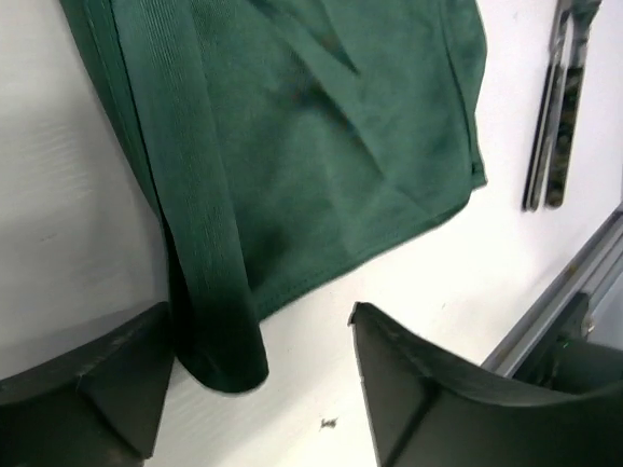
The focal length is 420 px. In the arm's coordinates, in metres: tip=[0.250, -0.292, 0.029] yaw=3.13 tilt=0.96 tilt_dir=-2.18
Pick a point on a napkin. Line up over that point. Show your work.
Napkin: at (215, 271)
Where the gripper would land: (255, 307)
Offset right in the picture ≈ -0.016 m
Offset up in the picture ≈ 0.015 m
Picture right, in the arm's axes = (cos(yaw), sin(yaw)) = (cos(3.13), sin(3.13)) = (-1.000, 0.012)
Picture up, in the arm's axes = (-sin(yaw), cos(yaw)) = (-0.012, -1.000)
Move = offset right · picture right + offset up · picture up = -0.016 · (-1.000, 0.012) + 0.015 · (-0.012, -1.000) = (0.016, -0.015) m
New position = tip + move = (0.250, -0.292) + (0.016, -0.015) = (0.266, -0.307) m
Length of the move = √(0.016² + (-0.015)²) = 0.022 m
Lined up before the move (within 0.02 m)? 0.022 ≥ 0.02, so no
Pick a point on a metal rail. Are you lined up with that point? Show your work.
Metal rail: at (564, 297)
Where the gripper would land: (255, 307)
Offset right in the picture ≈ 0.414 m
Offset up in the picture ≈ -0.061 m, ignoring height (the point only appears above the landing spot because of the viewpoint)
Picture right, in the arm's axes = (cos(yaw), sin(yaw)) = (cos(3.13), sin(3.13)) = (-1.000, 0.012)
Picture up, in the arm's axes = (-sin(yaw), cos(yaw)) = (-0.012, -1.000)
Move = offset right · picture right + offset up · picture up = 0.414 · (-1.000, 0.012) + (-0.061) · (-0.012, -1.000) = (-0.413, 0.066) m
New position = tip + move = (0.250, -0.292) + (-0.413, 0.066) = (-0.163, -0.226) m
Length of the move = √((-0.413)² + 0.066²) = 0.418 m
Lined up (within 0.02 m)? 0.418 ≥ 0.02, so no
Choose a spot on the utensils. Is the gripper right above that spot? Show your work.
Utensils: at (557, 108)
Where the gripper would land: (255, 307)
Offset right in the picture ≈ 0.311 m
Offset up in the picture ≈ 0.113 m
Picture right, in the arm's axes = (cos(yaw), sin(yaw)) = (cos(3.13), sin(3.13)) = (-1.000, 0.012)
Picture up, in the arm's axes = (-sin(yaw), cos(yaw)) = (-0.012, -1.000)
Move = offset right · picture right + offset up · picture up = 0.311 · (-1.000, 0.012) + 0.113 · (-0.012, -1.000) = (-0.312, -0.109) m
New position = tip + move = (0.250, -0.292) + (-0.312, -0.109) = (-0.062, -0.401) m
Length of the move = √((-0.312)² + (-0.109)²) = 0.330 m
Lined up (within 0.02 m)? 0.330 ≥ 0.02, so no
